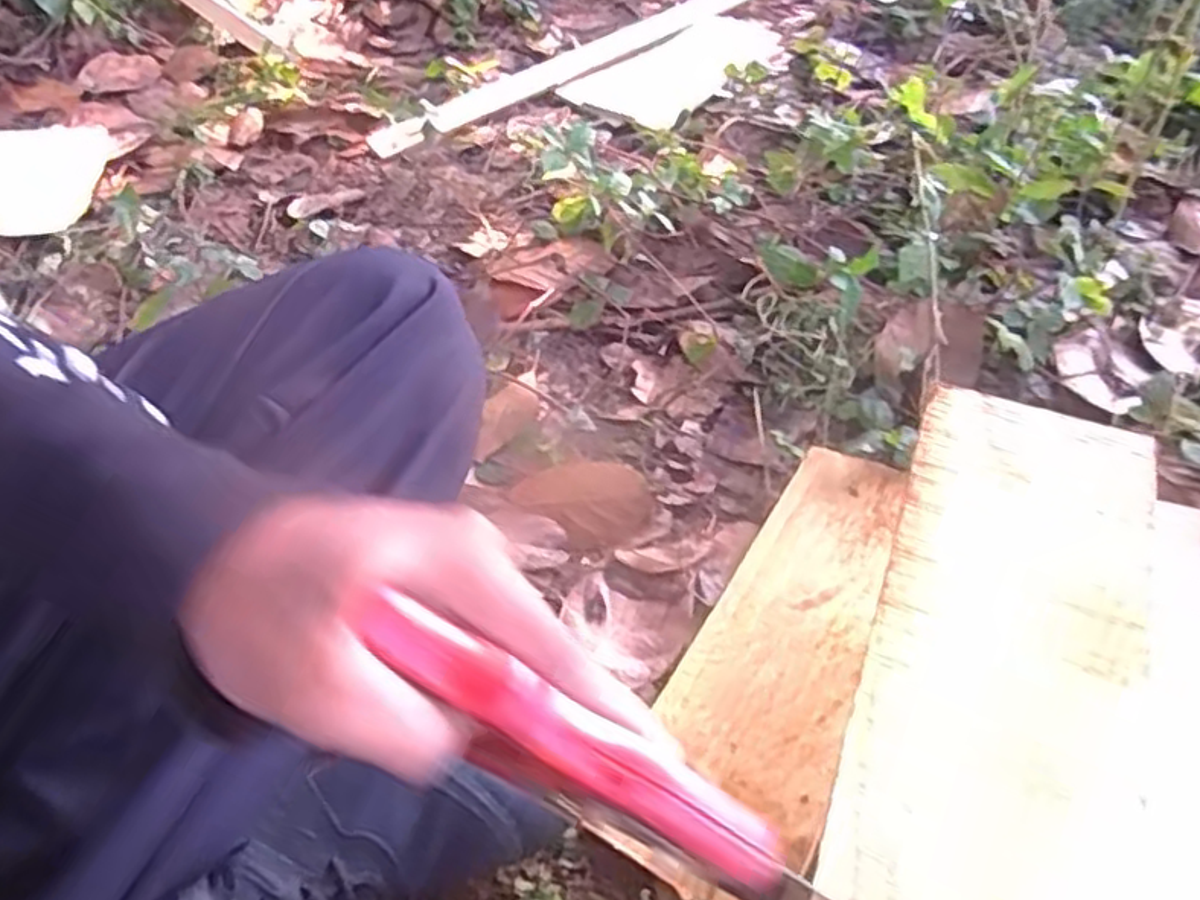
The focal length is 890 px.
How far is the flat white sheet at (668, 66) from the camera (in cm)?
118.8
